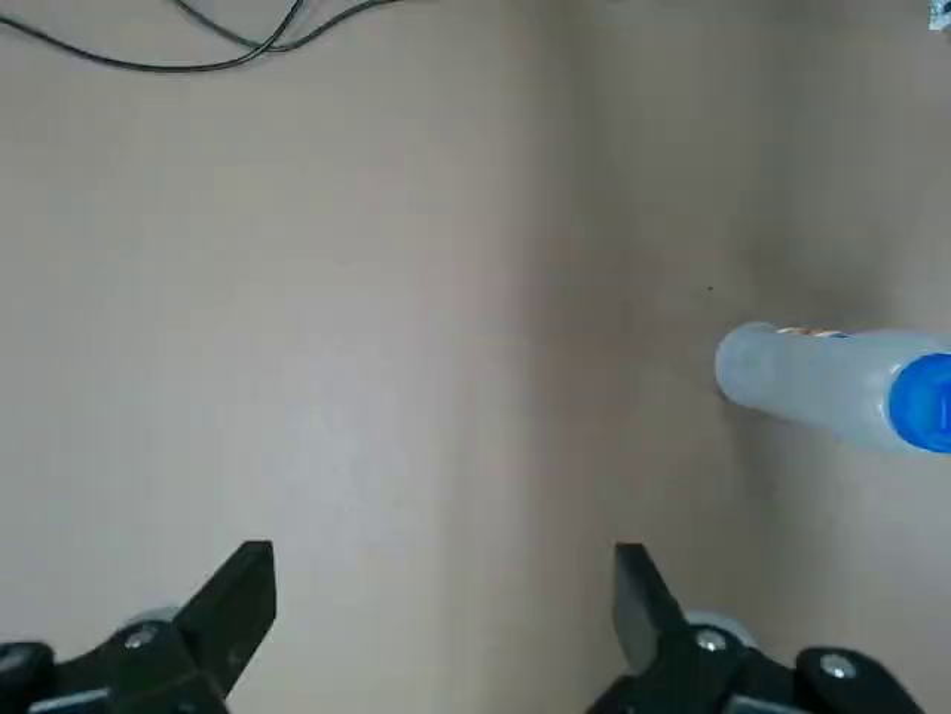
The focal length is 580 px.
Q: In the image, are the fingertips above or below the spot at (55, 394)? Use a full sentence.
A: In the image, the fingertips are below the spot at (55, 394).
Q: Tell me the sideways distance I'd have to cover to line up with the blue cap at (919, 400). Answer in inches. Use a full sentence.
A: For the fingers to line up with the blue cap at (919, 400), the hand should shift 10.8 inches to the right.
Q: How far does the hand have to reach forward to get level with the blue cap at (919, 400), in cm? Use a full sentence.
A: The approach-axis offset between the TCP and the blue cap at (919, 400) is 20.1 centimeters.
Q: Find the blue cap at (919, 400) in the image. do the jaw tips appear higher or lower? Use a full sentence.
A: In the image, the jaw tips appear lower than the blue cap at (919, 400).
